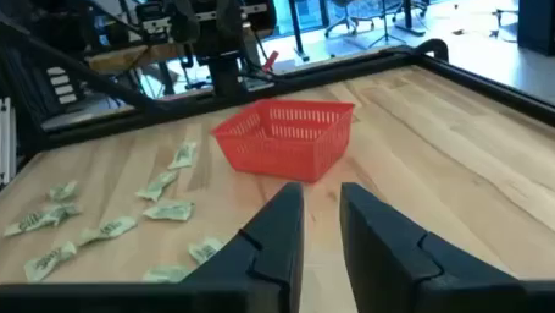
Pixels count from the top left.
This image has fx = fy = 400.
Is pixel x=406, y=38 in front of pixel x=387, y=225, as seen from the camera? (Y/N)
N
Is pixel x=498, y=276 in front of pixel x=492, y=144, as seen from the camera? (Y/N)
Y
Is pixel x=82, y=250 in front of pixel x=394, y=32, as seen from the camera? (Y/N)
Y
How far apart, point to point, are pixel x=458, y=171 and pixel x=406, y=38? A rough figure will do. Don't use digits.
one hundred fifty-nine inches
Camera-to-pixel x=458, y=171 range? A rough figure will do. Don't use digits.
sixteen inches
